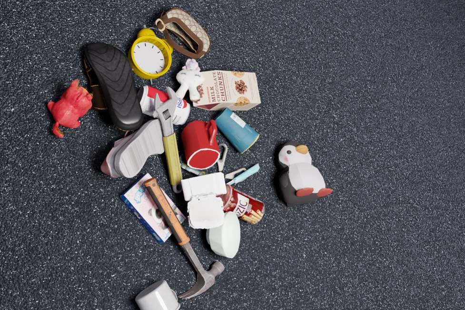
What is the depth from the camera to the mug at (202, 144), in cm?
113.0
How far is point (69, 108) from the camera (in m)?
0.957
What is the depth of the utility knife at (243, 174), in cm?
122.8
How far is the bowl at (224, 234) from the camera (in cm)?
112.2
